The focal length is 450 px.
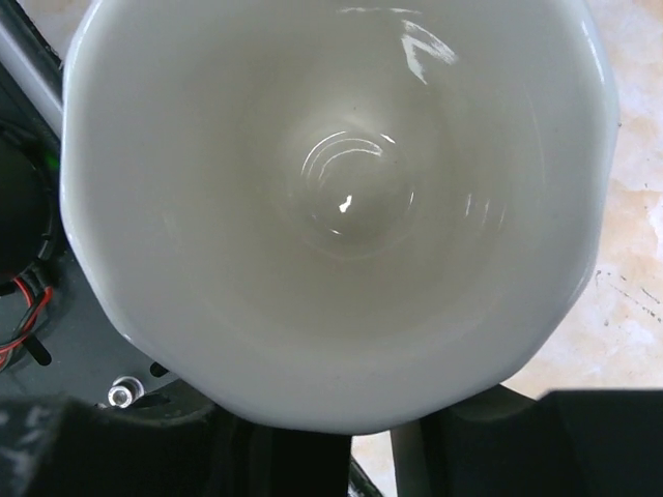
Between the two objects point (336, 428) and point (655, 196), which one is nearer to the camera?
point (336, 428)

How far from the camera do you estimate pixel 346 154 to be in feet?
0.413

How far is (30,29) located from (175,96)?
5.85 inches

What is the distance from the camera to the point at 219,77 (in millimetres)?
85

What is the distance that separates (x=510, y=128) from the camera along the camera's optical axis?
0.253 feet

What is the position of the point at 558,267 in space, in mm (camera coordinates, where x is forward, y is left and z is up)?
(70, -36, -3)

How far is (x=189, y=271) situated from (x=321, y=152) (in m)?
0.061

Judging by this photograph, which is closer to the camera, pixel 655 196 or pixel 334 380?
pixel 334 380

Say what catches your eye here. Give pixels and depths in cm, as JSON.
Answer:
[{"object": "cream mug", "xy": [347, 207], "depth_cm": 12.6}]

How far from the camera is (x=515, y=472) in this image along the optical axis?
42 mm

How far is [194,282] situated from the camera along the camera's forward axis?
3.07 inches

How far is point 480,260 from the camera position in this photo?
0.263 feet

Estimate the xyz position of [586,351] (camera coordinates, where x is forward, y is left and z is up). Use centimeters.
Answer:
(17.8, -10.5, -4.2)

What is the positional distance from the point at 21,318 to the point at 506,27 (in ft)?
0.653

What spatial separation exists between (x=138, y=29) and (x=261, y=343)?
0.176 feet

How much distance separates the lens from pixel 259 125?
0.335ft

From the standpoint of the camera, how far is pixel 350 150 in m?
0.126

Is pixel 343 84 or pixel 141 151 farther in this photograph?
pixel 343 84
